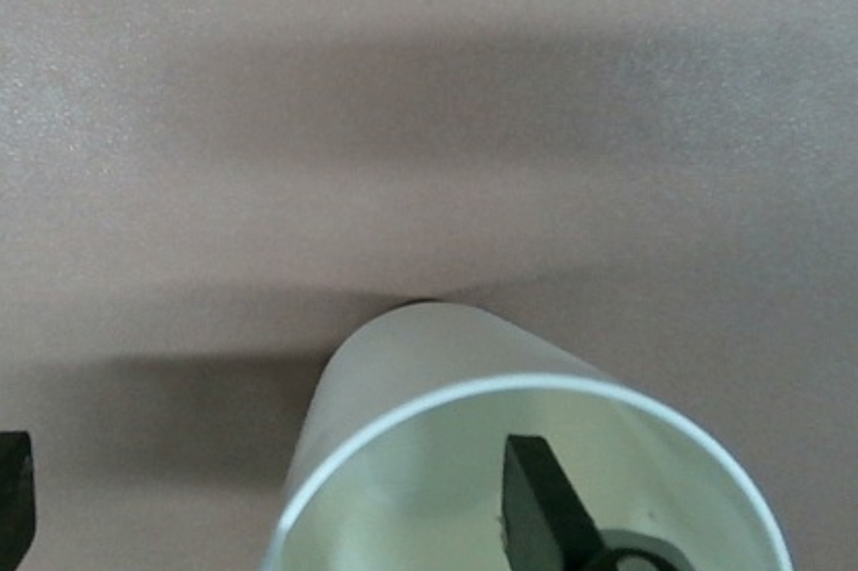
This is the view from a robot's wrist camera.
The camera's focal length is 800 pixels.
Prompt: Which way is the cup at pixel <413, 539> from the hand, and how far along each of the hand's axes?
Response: About 3.3 cm to the right, 2.9 cm down and 2.7 cm forward.

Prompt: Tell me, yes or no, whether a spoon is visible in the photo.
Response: No, there's no spoon visible.

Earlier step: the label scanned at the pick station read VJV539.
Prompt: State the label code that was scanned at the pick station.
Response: The scanned label code was VJV539.

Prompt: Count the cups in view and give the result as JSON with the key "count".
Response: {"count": 1}

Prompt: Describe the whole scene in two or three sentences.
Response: A pale, whitish cup stands open on a plain grey-brown surface, seen from above at an angle. Two dark gripper fingers reach in from the bottom of the view, one at the left edge and the other over the cup's opening. Soft shadows fall across the surface.

